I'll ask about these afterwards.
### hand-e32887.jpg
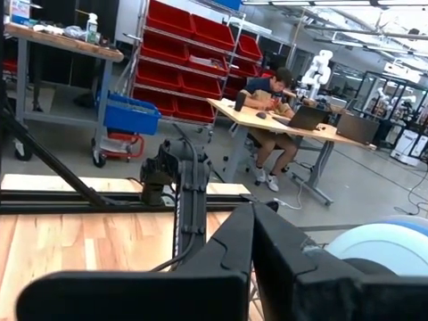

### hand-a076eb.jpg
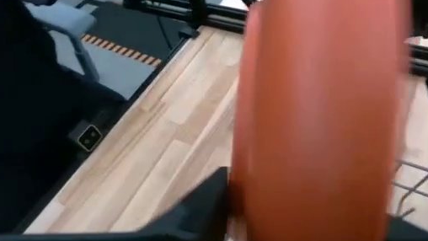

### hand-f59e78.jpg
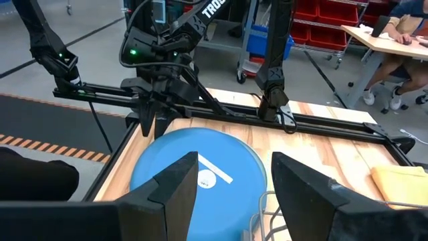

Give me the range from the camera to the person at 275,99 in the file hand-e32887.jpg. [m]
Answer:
Measured from the camera, the person at 275,99 in the file hand-e32887.jpg is 3.11 m away.
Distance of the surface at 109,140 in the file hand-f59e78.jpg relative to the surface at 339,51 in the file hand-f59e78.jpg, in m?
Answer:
The real-world distance between the surface at 339,51 in the file hand-f59e78.jpg and the surface at 109,140 in the file hand-f59e78.jpg is approximately 3.35 m.
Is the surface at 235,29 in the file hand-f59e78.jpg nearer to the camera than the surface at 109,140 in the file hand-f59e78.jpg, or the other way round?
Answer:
Between the surface at 109,140 in the file hand-f59e78.jpg and the surface at 235,29 in the file hand-f59e78.jpg, the one closer to the camera is the surface at 109,140 in the file hand-f59e78.jpg.
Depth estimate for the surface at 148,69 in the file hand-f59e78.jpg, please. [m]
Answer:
The depth of the surface at 148,69 in the file hand-f59e78.jpg is 0.46 m.
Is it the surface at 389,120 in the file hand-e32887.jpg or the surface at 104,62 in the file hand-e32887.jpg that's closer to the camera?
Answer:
Of the surface at 389,120 in the file hand-e32887.jpg and the surface at 104,62 in the file hand-e32887.jpg, the camera is closer to the surface at 104,62 in the file hand-e32887.jpg.
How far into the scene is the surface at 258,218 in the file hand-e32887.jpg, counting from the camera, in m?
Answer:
Along the camera's viewing axis, the surface at 258,218 in the file hand-e32887.jpg is 0.09 m out.
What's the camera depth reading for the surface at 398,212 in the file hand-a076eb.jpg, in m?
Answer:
Along the camera's viewing axis, the surface at 398,212 in the file hand-a076eb.jpg is 0.40 m out.
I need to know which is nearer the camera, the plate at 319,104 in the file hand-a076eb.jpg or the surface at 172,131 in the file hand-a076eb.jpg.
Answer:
Between the plate at 319,104 in the file hand-a076eb.jpg and the surface at 172,131 in the file hand-a076eb.jpg, the one more in the foreground is the plate at 319,104 in the file hand-a076eb.jpg.
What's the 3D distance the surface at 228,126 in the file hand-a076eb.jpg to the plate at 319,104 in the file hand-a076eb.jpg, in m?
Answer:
The 3D distance between the surface at 228,126 in the file hand-a076eb.jpg and the plate at 319,104 in the file hand-a076eb.jpg comes to 0.50 m.
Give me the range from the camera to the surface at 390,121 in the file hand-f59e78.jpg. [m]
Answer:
Measured from the camera, the surface at 390,121 in the file hand-f59e78.jpg is 2.31 m away.
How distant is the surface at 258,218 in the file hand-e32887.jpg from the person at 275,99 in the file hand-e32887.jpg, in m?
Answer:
The vector from the person at 275,99 in the file hand-e32887.jpg to the surface at 258,218 in the file hand-e32887.jpg has a length of 3.17 m.
